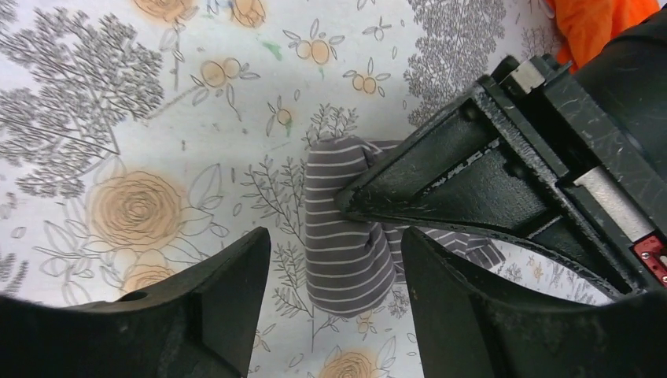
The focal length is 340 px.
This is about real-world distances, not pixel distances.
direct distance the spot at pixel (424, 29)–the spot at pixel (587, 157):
0.14 metres
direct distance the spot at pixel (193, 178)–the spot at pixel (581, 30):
0.29 metres
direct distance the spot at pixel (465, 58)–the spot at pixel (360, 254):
0.16 metres
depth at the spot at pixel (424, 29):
0.22 metres
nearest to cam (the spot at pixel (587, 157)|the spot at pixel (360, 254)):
the spot at pixel (587, 157)
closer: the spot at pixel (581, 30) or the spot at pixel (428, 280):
the spot at pixel (428, 280)
